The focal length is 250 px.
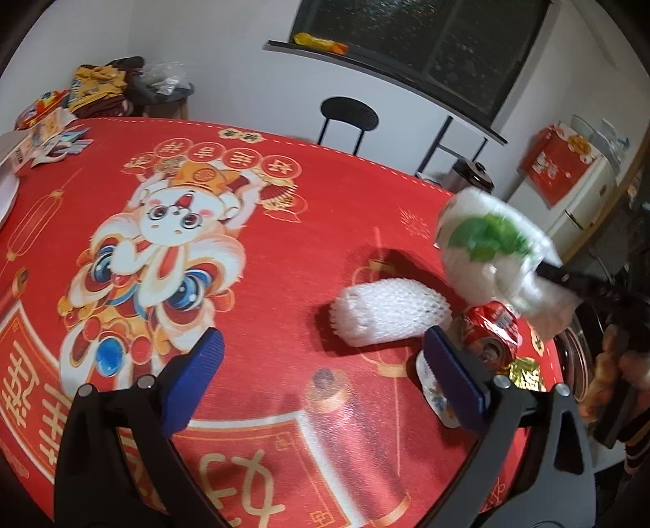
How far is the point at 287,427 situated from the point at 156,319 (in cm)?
15.5

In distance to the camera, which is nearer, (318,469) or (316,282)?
(318,469)

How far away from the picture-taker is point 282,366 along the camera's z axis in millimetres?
210

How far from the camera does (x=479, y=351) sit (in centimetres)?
23.4

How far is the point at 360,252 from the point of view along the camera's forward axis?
33.7 cm

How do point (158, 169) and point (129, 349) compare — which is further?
point (158, 169)

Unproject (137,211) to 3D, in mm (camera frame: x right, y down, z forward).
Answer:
(-251, -67, 262)

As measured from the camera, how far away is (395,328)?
0.216 m

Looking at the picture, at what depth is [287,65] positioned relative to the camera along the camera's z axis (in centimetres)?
89.1

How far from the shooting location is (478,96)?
1.146 metres

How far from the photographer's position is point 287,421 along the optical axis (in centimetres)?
17.9

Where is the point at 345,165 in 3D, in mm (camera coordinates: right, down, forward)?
(43, -201, 495)

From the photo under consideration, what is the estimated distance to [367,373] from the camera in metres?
0.229

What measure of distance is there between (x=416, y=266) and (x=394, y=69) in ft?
4.114

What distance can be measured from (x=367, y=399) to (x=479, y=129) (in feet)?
5.458

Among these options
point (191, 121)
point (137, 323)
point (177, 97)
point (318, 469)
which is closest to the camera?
point (318, 469)

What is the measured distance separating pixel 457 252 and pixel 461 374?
0.188m

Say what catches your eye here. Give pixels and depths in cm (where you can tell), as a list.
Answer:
- white foam net sleeve (386, 313)
- small printed wrapper (437, 400): 22.2 cm
- crushed red can (492, 333): 22.8 cm
- black chair (349, 122): 90.9 cm
